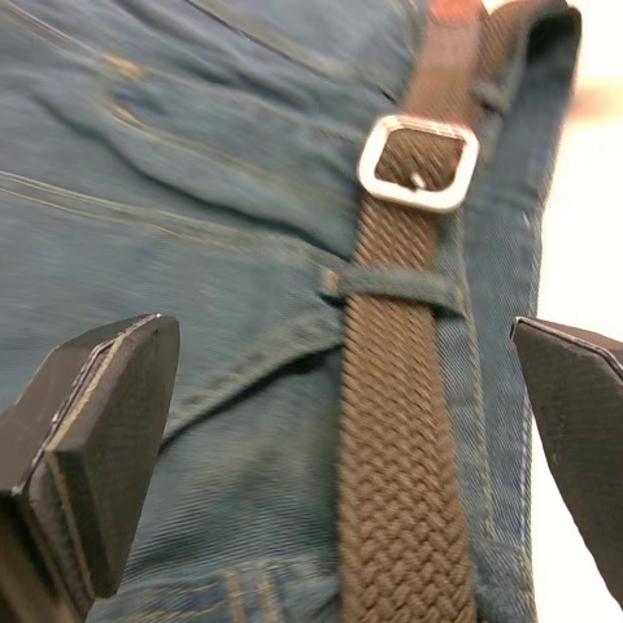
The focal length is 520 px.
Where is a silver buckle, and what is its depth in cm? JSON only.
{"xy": [441, 201], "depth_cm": 19.7}
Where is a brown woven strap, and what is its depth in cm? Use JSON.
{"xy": [404, 539], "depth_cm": 12.5}
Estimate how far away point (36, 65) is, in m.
0.227
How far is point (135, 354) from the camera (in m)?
0.076
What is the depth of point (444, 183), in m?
0.204
